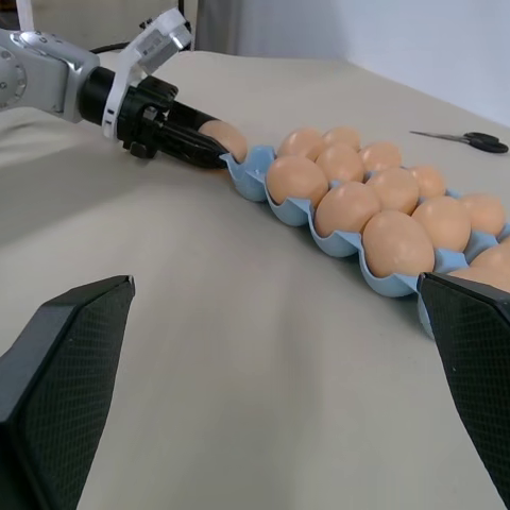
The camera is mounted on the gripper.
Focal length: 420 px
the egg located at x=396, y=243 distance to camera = 26.8 cm
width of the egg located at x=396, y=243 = 4.3 cm
